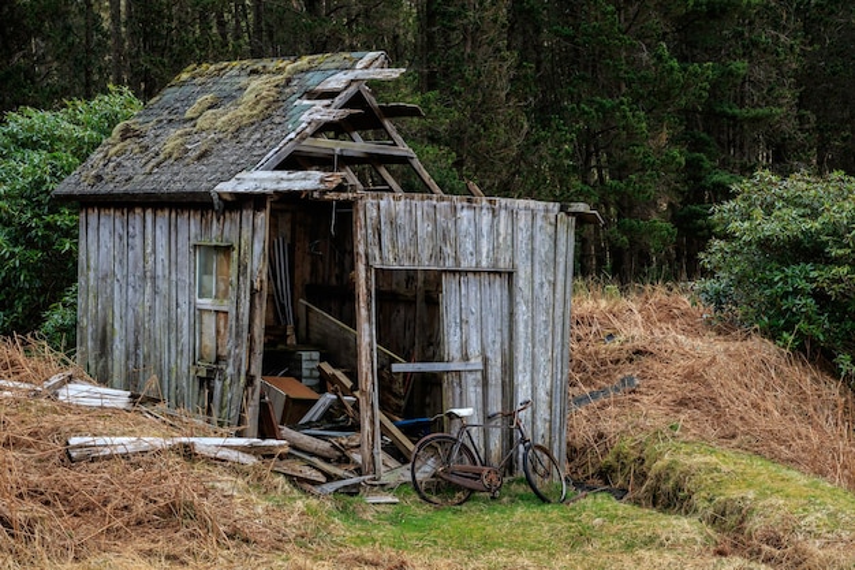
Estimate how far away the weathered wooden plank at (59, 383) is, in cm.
1096.9
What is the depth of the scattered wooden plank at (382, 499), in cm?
1030.1
